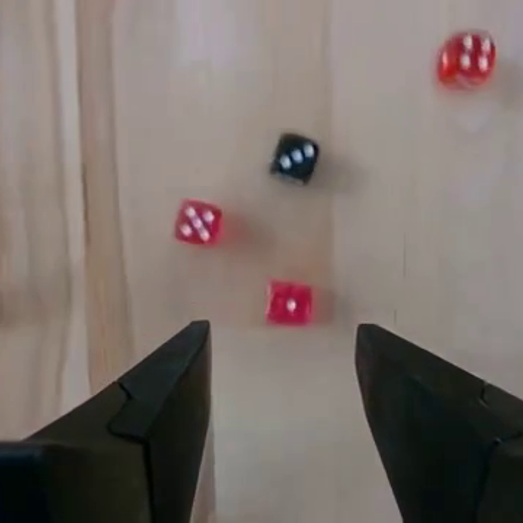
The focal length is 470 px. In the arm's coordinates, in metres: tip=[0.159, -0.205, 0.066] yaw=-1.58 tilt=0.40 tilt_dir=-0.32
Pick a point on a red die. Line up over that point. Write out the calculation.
Red die: at (289, 302)
Going straight down, the gripper lands at: (245, 324)
Gap right in the image ≈ 0.015 m
Gap up in the image ≈ 0.008 m
Image right, in the arm's axes = (cos(yaw), sin(yaw)) = (cos(-1.58), sin(-1.58)) = (-0.009, -1.000)
Image up, in the arm's axes = (-sin(yaw), cos(yaw)) = (1.000, -0.009)
Move = gap right × image right + gap up × image up = 0.015 × (-0.009, -1.000) + 0.008 × (1.000, -0.009) = (0.008, -0.015) m
Target = tip + move = (0.159, -0.205) + (0.008, -0.015) = (0.167, -0.220) m
Distance to move = √(0.008² + (-0.015)²) = 0.017 m
Lined up before moving (within 0.02 m)? 0.017 < 0.02, so yes
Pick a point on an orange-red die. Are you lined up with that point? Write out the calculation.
Orange-red die: at (467, 60)
Going straight down, the gripper lands at: (245, 324)
Gap right in the image ≈ 0.074 m
Gap up in the image ≈ 0.092 m
Image right, in the arm's axes = (cos(yaw), sin(yaw)) = (cos(-1.58), sin(-1.58)) = (-0.009, -1.000)
Image up, in the arm's axes = (-sin(yaw), cos(yaw)) = (1.000, -0.009)
Move = gap right × image right + gap up × image up = 0.074 × (-0.009, -1.000) + 0.092 × (1.000, -0.009) = (0.091, -0.075) m
Target = tip + move = (0.159, -0.205) + (0.091, -0.075) = (0.250, -0.280) m
Distance to move = √(0.091² + (-0.075)²) = 0.118 m
Lined up (within 0.02 m)? 0.118 ≥ 0.02, so no
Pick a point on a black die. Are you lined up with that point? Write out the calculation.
Black die: at (295, 157)
Going straight down, the gripper lands at: (245, 324)
Gap right in the image ≈ 0.014 m
Gap up in the image ≈ 0.057 m
Image right, in the arm's axes = (cos(yaw), sin(yaw)) = (cos(-1.58), sin(-1.58)) = (-0.009, -1.000)
Image up, in the arm's axes = (-sin(yaw), cos(yaw)) = (1.000, -0.009)
Move = gap right × image right + gap up × image up = 0.014 × (-0.009, -1.000) + 0.057 × (1.000, -0.009) = (0.057, -0.015) m
Target = tip + move = (0.159, -0.205) + (0.057, -0.015) = (0.216, -0.220) m
Distance to move = √(0.057² + (-0.015)²) = 0.059 m
Lined up (within 0.02 m)? 0.059 ≥ 0.02, so no
